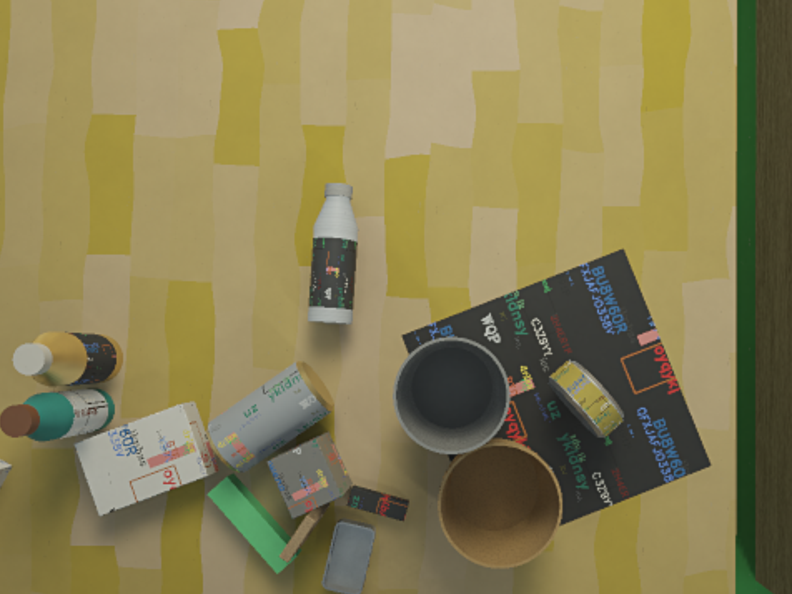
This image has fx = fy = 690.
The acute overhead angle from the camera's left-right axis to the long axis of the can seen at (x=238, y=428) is 35°.
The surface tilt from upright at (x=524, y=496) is 90°.
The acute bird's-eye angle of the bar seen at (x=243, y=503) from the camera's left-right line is 48°.
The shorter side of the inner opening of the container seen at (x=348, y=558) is 4 cm.
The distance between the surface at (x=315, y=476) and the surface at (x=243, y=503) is 11 cm.
